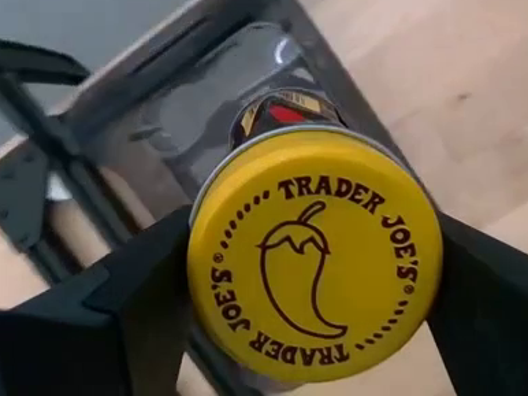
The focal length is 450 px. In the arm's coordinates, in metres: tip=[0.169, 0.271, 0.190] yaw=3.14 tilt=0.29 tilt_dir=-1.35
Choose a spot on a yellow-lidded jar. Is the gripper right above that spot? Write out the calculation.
Yellow-lidded jar: at (313, 251)
Going straight down, the gripper lands at: (303, 231)
Offset right in the picture ≈ 0.001 m
Offset up in the picture ≈ 0.004 m
Picture right, in the arm's axes = (cos(yaw), sin(yaw)) = (cos(3.14), sin(3.14)) = (-1.000, 0.002)
Picture up, in the arm's axes = (-sin(yaw), cos(yaw)) = (-0.002, -1.000)
Move = offset right * picture right + offset up * picture up = 0.001 * (-1.000, 0.002) + 0.004 * (-0.002, -1.000) = (-0.001, -0.004) m
Target = tip + move = (0.169, 0.271) + (-0.001, -0.004) = (0.168, 0.267) m
Length of the move = sqrt((-0.001)^2 + (-0.004)^2) = 0.004 m
Lined up (within 0.02 m)? 0.004 < 0.02, so yes
